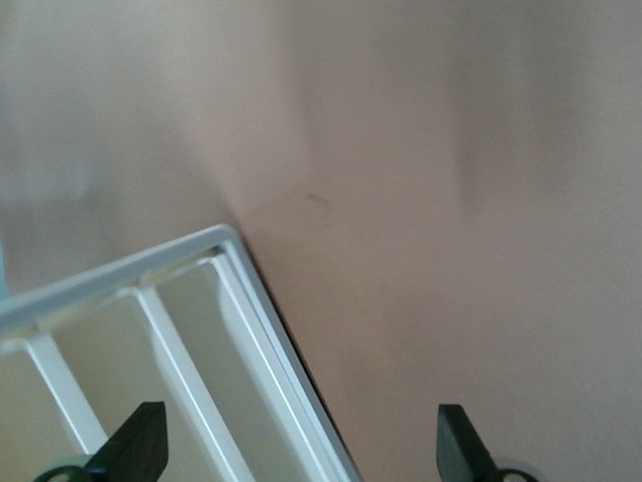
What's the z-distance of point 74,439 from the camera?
242 millimeters

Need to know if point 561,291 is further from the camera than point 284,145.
no

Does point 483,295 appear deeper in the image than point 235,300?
no

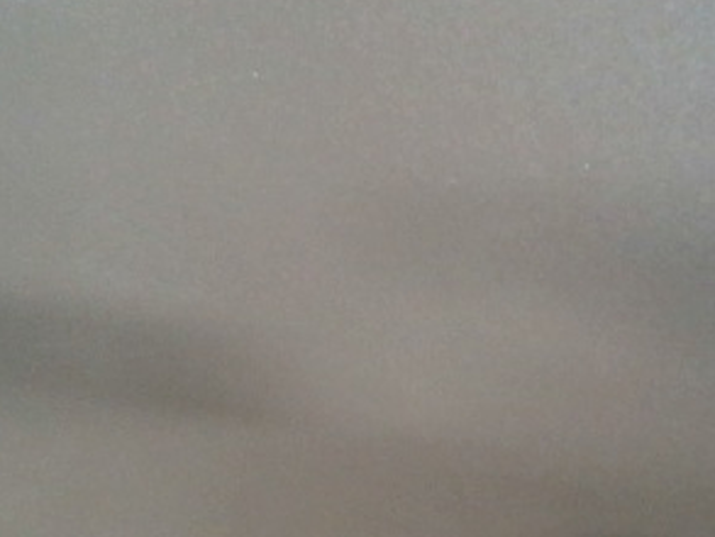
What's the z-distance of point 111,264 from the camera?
282 millimeters

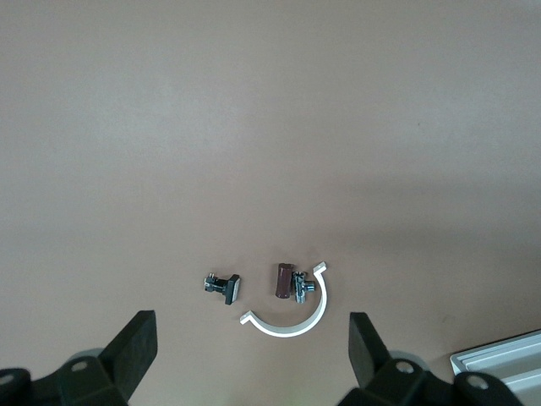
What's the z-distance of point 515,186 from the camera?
597 millimeters

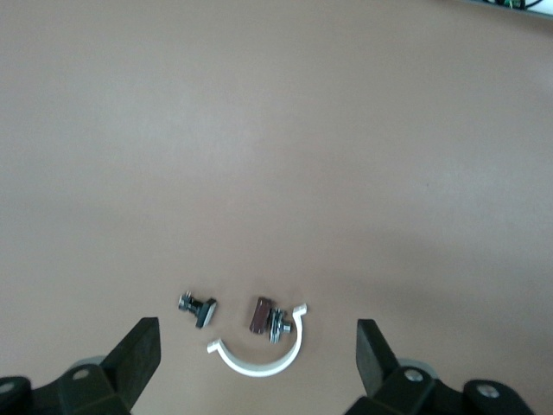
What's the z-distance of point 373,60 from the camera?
568 millimeters

